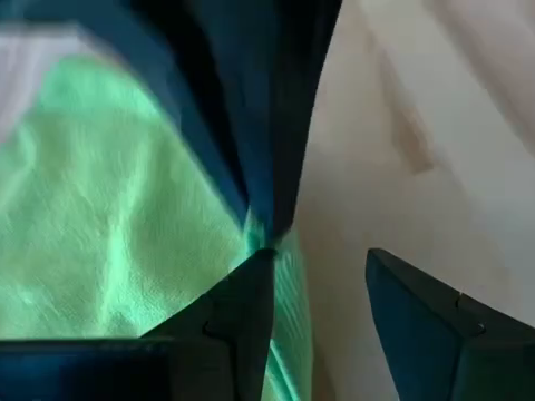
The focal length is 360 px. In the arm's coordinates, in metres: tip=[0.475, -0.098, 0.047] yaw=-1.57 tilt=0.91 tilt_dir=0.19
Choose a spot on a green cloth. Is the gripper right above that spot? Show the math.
Green cloth: pixel (88, 235)
Going straight down, the gripper lands at: (348, 313)
Offset right in the image ≈ -0.145 m
Offset up in the image ≈ 0.050 m
Image right, in the arm's axes = (cos(yaw), sin(yaw)) = (cos(-1.57), sin(-1.57)) = (0.001, -1.000)
Image up, in the arm's axes = (-sin(yaw), cos(yaw)) = (1.000, 0.001)
Move = offset right × image right + offset up × image up = -0.145 × (0.001, -1.000) + 0.050 × (1.000, 0.001) = (0.050, 0.145) m
New position = tip + move = (0.475, -0.098) + (0.050, 0.145) = (0.525, 0.047) m
Distance to move = √(0.050² + 0.145²) = 0.153 m
Lined up (within 0.02 m)? 0.153 ≥ 0.02, so no
